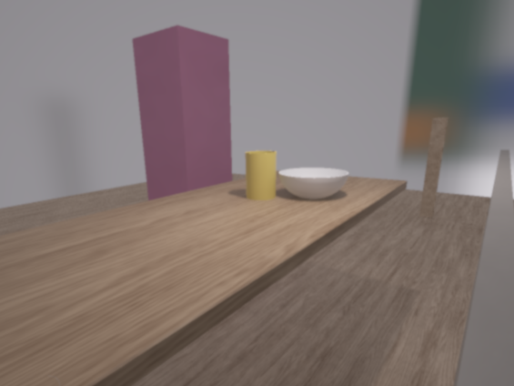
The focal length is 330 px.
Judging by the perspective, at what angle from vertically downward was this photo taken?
78°
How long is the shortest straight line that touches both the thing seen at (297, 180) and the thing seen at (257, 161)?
1.0 cm
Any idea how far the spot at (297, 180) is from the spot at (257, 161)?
11.8 cm
